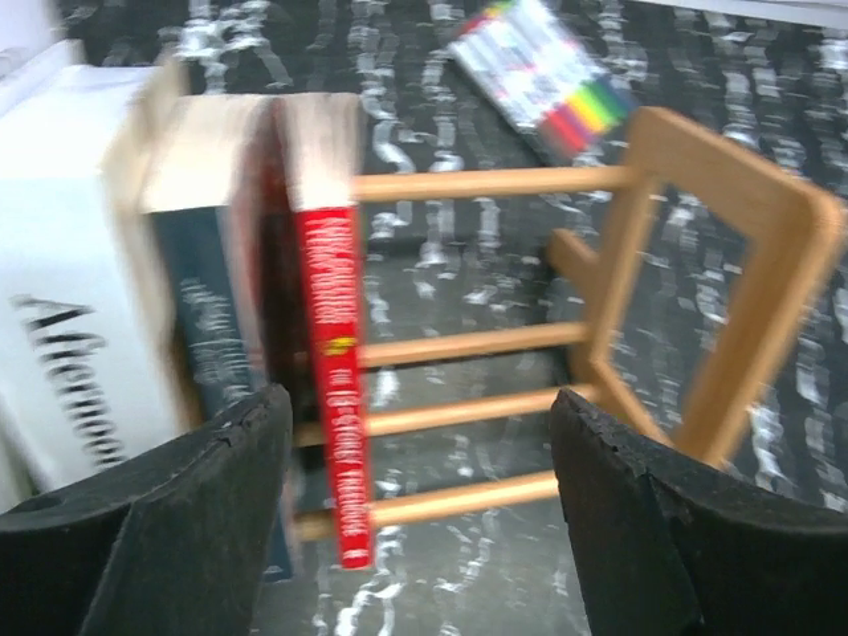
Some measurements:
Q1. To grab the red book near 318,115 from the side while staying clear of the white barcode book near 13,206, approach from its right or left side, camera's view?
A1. right

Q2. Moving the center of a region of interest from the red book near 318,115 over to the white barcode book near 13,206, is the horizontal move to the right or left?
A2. left

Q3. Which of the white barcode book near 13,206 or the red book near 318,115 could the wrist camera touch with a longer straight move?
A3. the red book

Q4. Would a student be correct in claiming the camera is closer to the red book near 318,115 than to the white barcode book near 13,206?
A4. no

